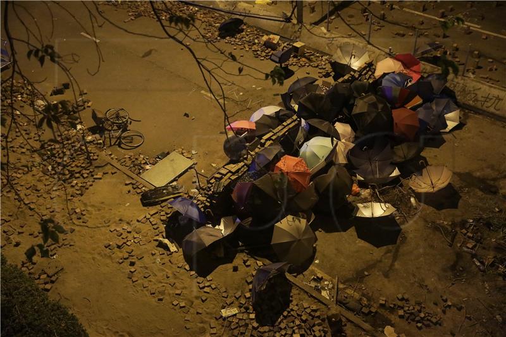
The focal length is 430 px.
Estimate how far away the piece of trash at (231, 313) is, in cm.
928.1
